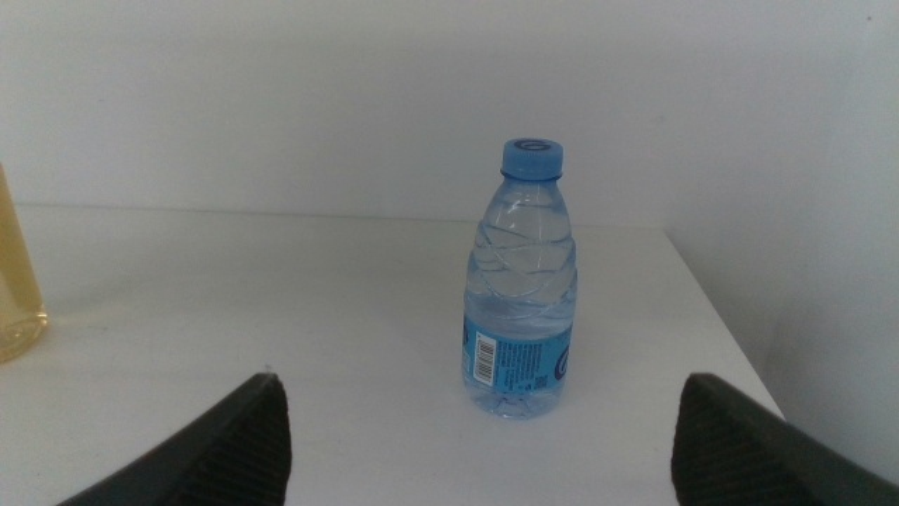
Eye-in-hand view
Question: the blue cap or the yellow tea bottle nearer to camera
Answer in JSON.
Answer: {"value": "blue cap"}

Question: Now find how far the blue cap at (531, 155) is from the yellow tea bottle at (23, 315). (Unit: inches) Round it. Answer in JSON.
Answer: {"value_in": 14}

Question: Is the blue cap small enough across to fit a 0.68 inches opening? Answer in JSON.
Answer: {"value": false}

